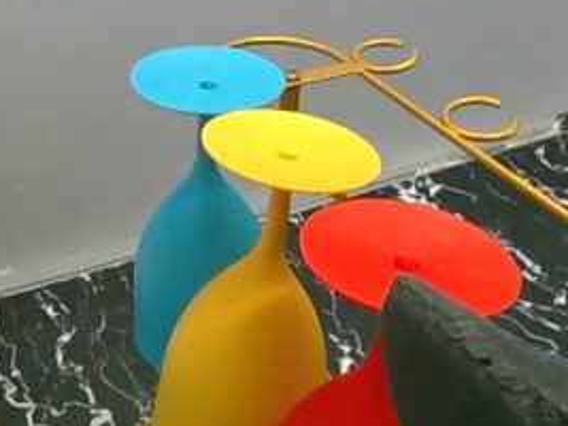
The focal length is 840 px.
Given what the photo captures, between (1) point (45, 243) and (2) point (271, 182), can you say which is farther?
(1) point (45, 243)

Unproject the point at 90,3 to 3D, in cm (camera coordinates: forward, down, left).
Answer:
(70.3, -18.1, 16.7)

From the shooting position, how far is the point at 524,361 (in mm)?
105

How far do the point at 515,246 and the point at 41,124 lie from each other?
0.48m

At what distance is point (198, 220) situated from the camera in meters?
0.43

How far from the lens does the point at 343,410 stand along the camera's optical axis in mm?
324

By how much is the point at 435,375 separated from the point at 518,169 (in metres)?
0.91

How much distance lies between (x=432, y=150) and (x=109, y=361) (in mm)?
477

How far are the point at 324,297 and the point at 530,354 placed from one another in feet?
2.25

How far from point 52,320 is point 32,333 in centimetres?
2.2

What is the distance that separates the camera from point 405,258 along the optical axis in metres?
0.30

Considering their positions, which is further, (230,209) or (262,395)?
(230,209)

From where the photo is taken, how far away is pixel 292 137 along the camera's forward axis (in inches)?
14.25

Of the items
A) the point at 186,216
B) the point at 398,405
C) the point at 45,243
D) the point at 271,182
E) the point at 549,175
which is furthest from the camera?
the point at 549,175

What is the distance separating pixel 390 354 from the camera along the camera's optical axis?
0.15m

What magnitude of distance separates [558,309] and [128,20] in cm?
46.9

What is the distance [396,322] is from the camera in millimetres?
142

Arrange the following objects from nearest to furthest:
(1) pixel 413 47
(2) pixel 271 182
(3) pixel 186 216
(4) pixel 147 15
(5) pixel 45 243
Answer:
(2) pixel 271 182
(3) pixel 186 216
(4) pixel 147 15
(5) pixel 45 243
(1) pixel 413 47

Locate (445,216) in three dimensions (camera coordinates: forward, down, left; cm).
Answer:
(32.3, 0.1, -6.0)

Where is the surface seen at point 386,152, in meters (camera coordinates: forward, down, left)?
(0.966, -0.069, -0.113)

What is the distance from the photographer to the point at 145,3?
73.0cm

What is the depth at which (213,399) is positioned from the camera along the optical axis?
0.37 metres

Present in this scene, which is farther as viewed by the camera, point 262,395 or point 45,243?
point 45,243
